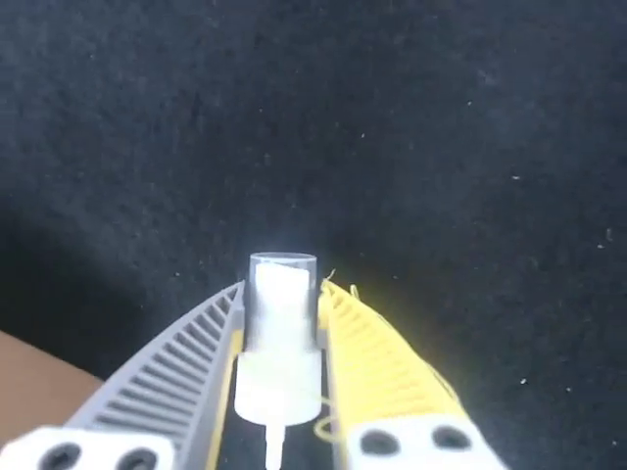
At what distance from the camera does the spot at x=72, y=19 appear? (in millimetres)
~152 mm
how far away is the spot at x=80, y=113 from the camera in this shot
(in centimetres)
~15.6 cm
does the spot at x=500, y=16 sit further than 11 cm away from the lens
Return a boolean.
true
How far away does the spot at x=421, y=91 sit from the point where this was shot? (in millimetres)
~145 mm
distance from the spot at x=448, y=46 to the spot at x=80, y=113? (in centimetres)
~12.6 cm
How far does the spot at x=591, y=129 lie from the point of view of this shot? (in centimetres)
~14.3 cm
